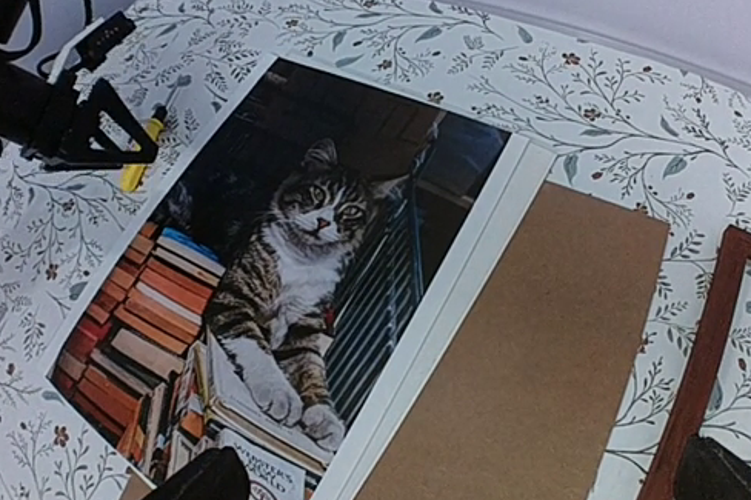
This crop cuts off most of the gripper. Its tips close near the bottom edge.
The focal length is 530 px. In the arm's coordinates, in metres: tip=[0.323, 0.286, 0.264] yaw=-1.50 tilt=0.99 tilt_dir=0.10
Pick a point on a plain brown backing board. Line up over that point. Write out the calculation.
Plain brown backing board: at (474, 493)
Where the gripper would land: (476, 496)
Offset right in the image ≈ -0.001 m
Offset up in the image ≈ 0.003 m
Image right, in the arm's axes = (cos(yaw), sin(yaw)) = (cos(-1.50), sin(-1.50)) = (0.071, -0.997)
Image up, in the arm's axes = (-sin(yaw), cos(yaw)) = (0.997, 0.071)
Move = offset right × image right + offset up × image up = -0.001 × (0.071, -0.997) + 0.003 × (0.997, 0.071) = (0.003, 0.001) m
New position = tip + move = (0.323, 0.286) + (0.003, 0.001) = (0.326, 0.287) m
Length of the move = √(0.003² + 0.001²) = 0.003 m
Lined up before the move (within 0.02 m)? 0.003 < 0.02, so yes
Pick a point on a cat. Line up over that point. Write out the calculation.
Cat: at (267, 314)
Where the gripper would land: (476, 496)
Offset right in the image ≈ -0.155 m
Offset up in the image ≈ 0.131 m
Image right, in the arm's axes = (cos(yaw), sin(yaw)) = (cos(-1.50), sin(-1.50)) = (0.071, -0.997)
Image up, in the arm's axes = (-sin(yaw), cos(yaw)) = (0.997, 0.071)
Move = offset right × image right + offset up × image up = -0.155 × (0.071, -0.997) + 0.131 × (0.997, 0.071) = (0.120, 0.164) m
New position = tip + move = (0.323, 0.286) + (0.120, 0.164) = (0.443, 0.450) m
Length of the move = √(0.120² + 0.164²) = 0.203 m
Lined up before the move (within 0.02 m)? 0.203 ≥ 0.02, so no
